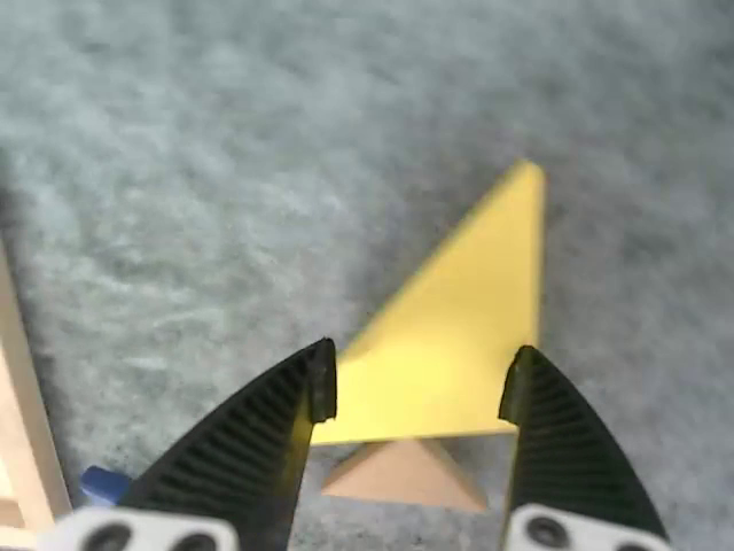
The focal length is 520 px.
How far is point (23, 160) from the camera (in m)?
0.12
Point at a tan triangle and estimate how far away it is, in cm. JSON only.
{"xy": [401, 473], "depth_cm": 15.2}
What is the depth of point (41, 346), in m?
0.14
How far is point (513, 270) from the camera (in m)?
0.12
